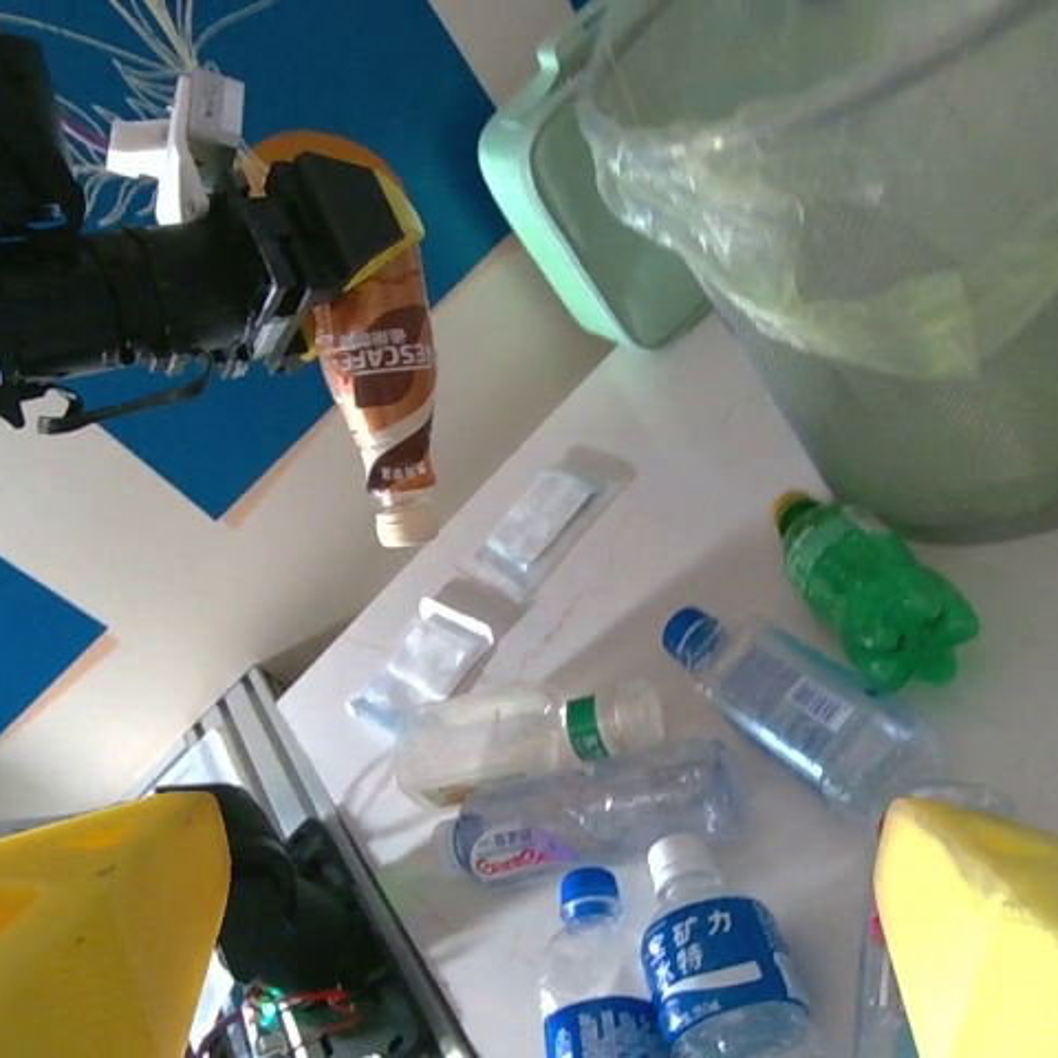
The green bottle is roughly six centimetres across.
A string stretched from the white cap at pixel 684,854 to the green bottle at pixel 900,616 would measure fifteen centimetres.
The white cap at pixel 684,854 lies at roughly forty-one centimetres from the camera.
